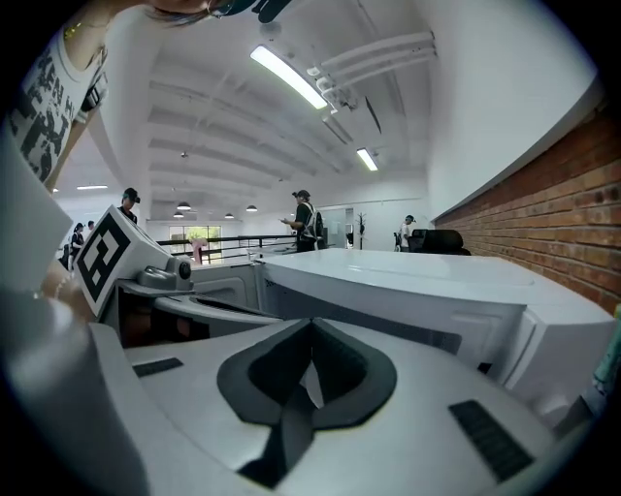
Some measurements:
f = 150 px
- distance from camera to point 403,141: 2.53 m
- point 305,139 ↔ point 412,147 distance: 2.64 m
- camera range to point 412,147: 2.68 m
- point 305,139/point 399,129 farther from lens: Point 305,139
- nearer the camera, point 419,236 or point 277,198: Point 419,236
